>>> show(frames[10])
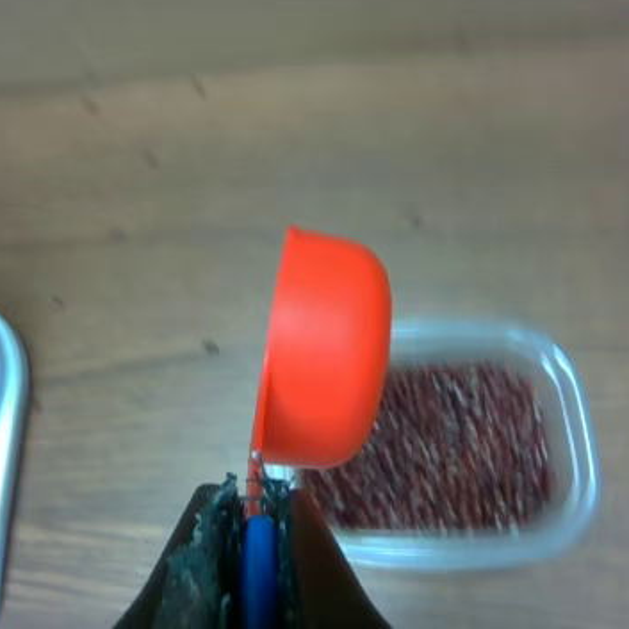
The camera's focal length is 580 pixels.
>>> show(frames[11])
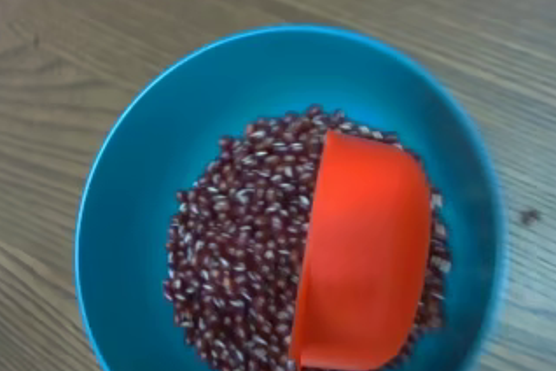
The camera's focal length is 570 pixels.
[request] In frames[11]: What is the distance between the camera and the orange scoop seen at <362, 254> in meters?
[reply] 0.124 meters.
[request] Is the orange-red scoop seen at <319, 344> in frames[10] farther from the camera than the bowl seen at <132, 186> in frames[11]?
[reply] No.
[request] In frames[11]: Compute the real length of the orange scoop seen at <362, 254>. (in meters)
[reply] 0.054 meters.
